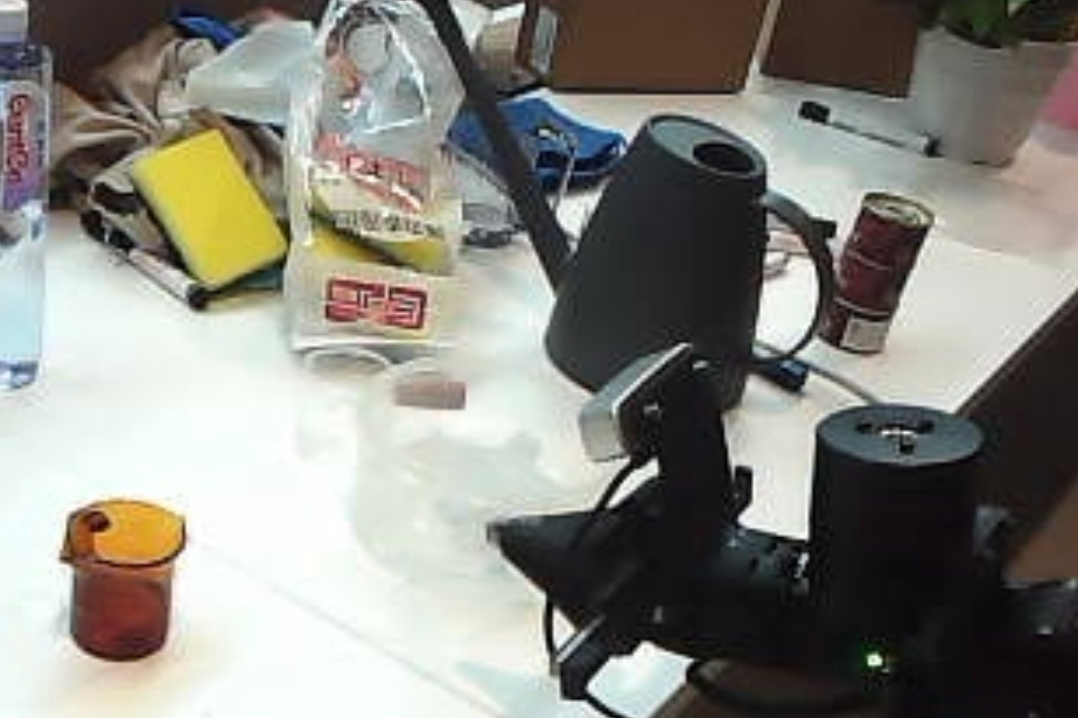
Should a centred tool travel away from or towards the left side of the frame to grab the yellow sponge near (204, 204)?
towards

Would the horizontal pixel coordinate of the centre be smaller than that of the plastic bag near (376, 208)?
no

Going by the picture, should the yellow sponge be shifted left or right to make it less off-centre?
right

